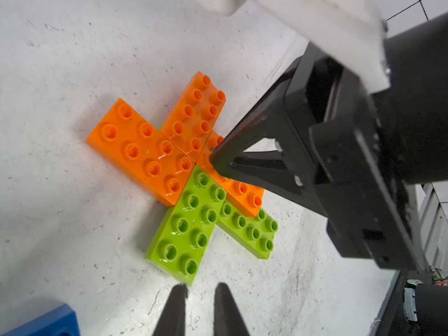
How long is the lime-green brick @ column 178, row 245 physically (cm)? Just the number.
6.1
Grasp planning: width of the orange brick @ column 124, row 137 (cm)? Just the number.
3.1
how far away is the lime-green brick @ column 178, row 245 from the camera in this shot
I need it in cm. Just the number.
15.1
what depth is the orange brick @ column 124, row 137 at
I need it in cm. Just the number.
14.7
